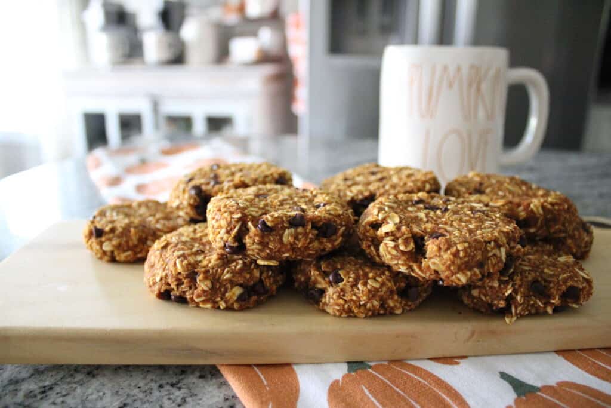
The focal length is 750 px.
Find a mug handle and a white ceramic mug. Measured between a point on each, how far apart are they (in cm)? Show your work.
Mug handle: pixel (534, 115), depth ≈ 52.8 cm
White ceramic mug: pixel (454, 109), depth ≈ 48.1 cm
Difference across the image ≈ 6.6 cm
Depth difference = 52.8 − 48.1 = 4.7 cm
Total distance = √(difference across the image² + depth difference²) = √(6.6² + 4.7²) = 8.1 cm
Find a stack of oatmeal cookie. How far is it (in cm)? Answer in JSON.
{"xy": [351, 240], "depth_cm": 39.0}
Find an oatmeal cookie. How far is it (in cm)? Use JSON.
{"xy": [438, 236], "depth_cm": 34.6}
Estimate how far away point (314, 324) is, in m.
0.359
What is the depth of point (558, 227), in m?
0.390
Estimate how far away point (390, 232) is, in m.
0.351
